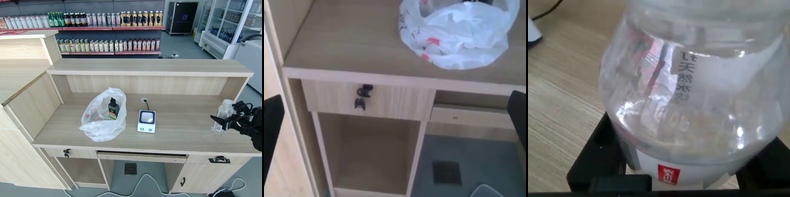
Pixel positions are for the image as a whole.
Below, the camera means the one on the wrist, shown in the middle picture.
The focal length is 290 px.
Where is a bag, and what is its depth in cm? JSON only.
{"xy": [460, 9], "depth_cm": 45.8}
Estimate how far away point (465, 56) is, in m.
0.522
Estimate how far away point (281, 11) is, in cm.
52.3
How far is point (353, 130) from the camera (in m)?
1.059
